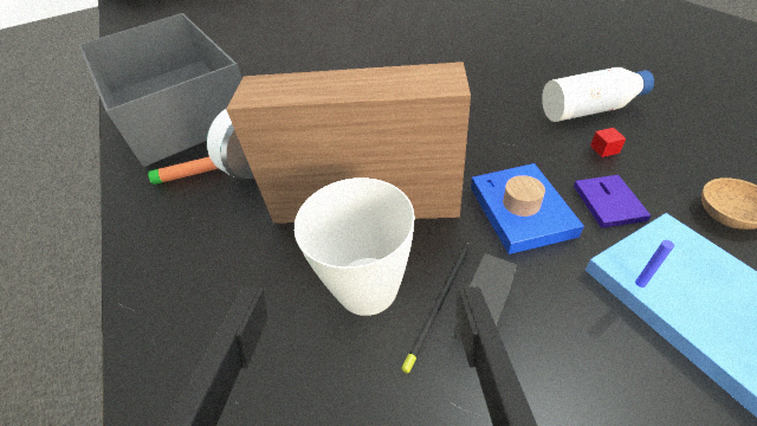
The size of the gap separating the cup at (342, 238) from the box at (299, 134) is 40 millimeters.
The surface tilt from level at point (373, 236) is 78°.
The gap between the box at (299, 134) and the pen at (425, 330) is 37 millimeters.
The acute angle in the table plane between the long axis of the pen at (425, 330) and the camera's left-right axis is 61°.
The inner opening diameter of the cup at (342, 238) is 88 millimeters.
